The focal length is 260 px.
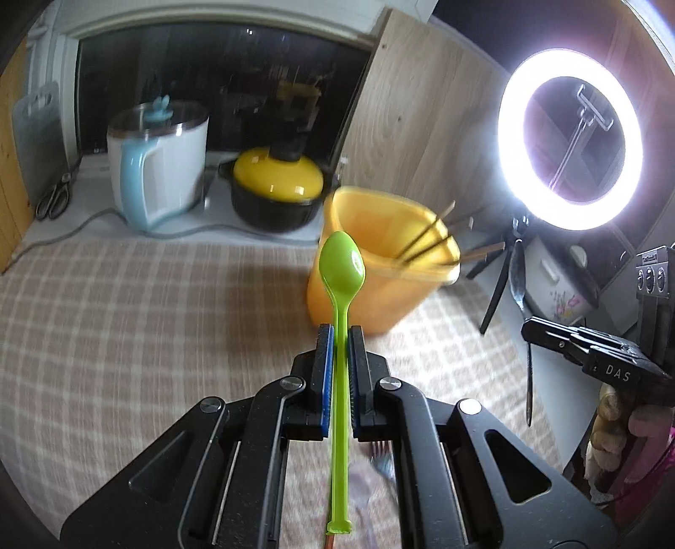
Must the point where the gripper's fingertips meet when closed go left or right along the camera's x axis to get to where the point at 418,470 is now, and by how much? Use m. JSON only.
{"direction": "right", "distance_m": 0.018}

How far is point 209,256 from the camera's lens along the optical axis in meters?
0.326

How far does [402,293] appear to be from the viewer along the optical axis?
24.8 centimetres

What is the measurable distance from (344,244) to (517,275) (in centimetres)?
14.8

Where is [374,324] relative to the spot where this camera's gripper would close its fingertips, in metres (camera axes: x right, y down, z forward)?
(0.043, 0.034, 0.173)

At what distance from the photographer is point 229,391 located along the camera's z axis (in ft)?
0.732

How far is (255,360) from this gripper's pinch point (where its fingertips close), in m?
0.167

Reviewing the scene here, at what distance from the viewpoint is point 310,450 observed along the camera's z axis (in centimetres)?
20.7

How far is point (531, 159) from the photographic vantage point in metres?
0.255

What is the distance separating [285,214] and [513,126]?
0.338m

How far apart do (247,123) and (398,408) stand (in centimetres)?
55.4

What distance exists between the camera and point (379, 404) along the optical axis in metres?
0.073

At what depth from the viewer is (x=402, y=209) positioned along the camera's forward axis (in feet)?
0.996

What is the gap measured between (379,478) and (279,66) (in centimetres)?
64.5

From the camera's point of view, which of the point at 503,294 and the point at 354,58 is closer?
the point at 354,58

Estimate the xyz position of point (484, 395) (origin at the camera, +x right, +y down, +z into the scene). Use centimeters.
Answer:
(21.8, 19.2, 31.1)

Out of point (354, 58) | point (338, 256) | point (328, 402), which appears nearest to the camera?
point (328, 402)

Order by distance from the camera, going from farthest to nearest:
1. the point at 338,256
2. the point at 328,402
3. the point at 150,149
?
the point at 150,149, the point at 338,256, the point at 328,402

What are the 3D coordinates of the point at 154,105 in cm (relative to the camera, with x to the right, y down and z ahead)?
(-26.8, -23.5, 25.1)

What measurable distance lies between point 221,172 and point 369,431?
1.247ft

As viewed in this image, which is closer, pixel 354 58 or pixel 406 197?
pixel 354 58

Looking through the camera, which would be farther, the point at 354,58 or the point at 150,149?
the point at 354,58

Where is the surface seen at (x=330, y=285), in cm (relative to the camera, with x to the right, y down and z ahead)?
(-0.4, 0.9, 13.2)

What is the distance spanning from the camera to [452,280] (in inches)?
9.51

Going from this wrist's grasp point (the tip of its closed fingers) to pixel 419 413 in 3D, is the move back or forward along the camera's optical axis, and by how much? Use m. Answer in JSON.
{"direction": "back", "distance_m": 0.069}

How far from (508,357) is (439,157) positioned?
0.429 metres

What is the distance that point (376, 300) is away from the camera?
25.2 centimetres
